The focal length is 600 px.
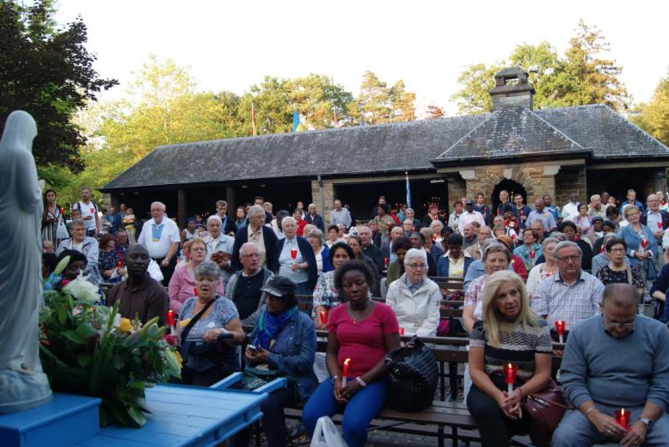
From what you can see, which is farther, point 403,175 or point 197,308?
point 403,175

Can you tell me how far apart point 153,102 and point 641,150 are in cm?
3022

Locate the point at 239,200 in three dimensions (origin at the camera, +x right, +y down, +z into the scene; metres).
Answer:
(-4.03, -0.96, 25.34)

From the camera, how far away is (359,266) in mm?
4441

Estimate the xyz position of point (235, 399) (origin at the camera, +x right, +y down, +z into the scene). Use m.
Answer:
(-0.52, 0.91, 3.10)

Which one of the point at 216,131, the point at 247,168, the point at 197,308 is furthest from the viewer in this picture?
the point at 216,131

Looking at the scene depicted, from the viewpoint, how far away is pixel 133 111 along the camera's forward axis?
3809 centimetres

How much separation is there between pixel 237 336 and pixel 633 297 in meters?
2.74

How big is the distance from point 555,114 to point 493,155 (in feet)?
18.6

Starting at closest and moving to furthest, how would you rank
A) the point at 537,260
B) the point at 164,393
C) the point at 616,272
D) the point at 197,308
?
the point at 164,393, the point at 197,308, the point at 616,272, the point at 537,260

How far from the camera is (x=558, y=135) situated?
18312 millimetres

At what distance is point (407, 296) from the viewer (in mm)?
5672

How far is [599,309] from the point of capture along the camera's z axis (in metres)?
5.07

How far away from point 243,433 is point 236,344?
26.1 inches

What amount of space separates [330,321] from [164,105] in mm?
37613

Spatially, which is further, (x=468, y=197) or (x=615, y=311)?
(x=468, y=197)

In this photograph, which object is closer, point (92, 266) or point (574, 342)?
point (574, 342)

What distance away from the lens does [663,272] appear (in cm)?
591

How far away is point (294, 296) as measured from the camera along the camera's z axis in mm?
4642

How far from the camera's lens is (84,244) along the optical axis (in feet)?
26.3

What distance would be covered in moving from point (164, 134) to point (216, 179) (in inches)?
566

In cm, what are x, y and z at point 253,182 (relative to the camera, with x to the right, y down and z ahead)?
(-322, -161, 2366)

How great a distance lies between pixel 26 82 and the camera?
57.7 feet
